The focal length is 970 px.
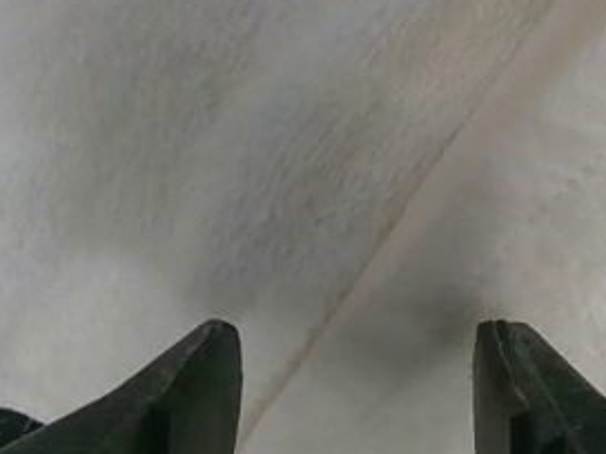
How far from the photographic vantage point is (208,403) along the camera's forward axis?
0.136 metres

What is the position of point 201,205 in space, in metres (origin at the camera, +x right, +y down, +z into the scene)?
(-0.017, -0.004, 0.166)

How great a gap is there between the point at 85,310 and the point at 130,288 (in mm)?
11

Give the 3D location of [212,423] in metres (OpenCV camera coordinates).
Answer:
(-0.012, 0.028, 0.139)

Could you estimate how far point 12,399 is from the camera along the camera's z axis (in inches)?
7.45

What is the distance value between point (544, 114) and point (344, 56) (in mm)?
32

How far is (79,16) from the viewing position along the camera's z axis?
15.1 cm

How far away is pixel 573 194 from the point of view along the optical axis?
14.9 centimetres

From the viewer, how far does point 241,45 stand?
15.0 centimetres

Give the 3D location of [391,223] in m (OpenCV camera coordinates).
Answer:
(0.015, -0.001, 0.160)

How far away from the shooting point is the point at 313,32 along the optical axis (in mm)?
147

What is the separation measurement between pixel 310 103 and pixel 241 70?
0.039 ft

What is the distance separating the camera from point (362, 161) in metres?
0.156

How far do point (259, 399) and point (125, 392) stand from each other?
0.224ft

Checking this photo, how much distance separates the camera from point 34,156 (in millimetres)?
166

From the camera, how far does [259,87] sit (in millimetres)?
153

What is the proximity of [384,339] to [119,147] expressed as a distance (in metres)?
0.055
